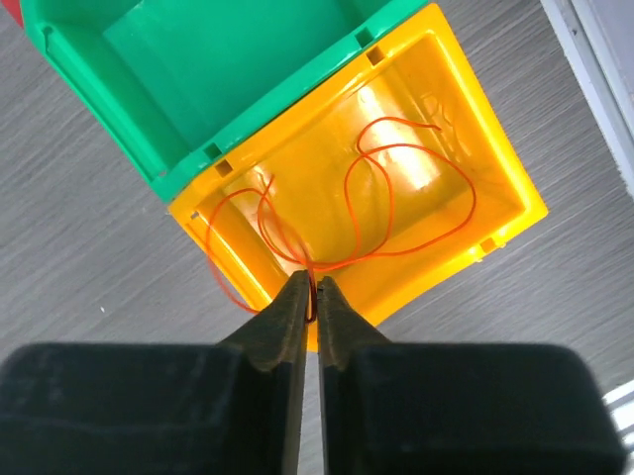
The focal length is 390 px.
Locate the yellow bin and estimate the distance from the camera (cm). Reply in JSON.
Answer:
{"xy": [515, 198], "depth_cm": 20.0}

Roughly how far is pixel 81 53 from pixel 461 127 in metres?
0.211

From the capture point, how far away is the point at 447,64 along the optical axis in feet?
0.593

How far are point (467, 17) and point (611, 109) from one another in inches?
4.92

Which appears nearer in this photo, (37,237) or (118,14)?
(118,14)

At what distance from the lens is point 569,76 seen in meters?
0.256

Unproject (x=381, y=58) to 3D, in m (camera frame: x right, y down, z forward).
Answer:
(0.029, -0.083, 0.178)

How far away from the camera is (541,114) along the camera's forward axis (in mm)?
262

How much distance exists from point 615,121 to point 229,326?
1.037 ft

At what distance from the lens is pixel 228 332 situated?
30.0 cm

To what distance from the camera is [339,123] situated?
0.846ft

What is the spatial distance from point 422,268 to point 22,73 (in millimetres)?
283

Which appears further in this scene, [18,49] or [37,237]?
[37,237]

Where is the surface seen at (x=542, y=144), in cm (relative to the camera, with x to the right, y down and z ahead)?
(15.5, -6.4, 26.7)

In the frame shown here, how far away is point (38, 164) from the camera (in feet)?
0.874

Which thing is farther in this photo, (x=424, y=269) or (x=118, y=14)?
(x=118, y=14)

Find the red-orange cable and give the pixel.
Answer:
(391,204)

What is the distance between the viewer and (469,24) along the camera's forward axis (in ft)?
0.811

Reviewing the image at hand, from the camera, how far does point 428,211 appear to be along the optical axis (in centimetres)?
27.2
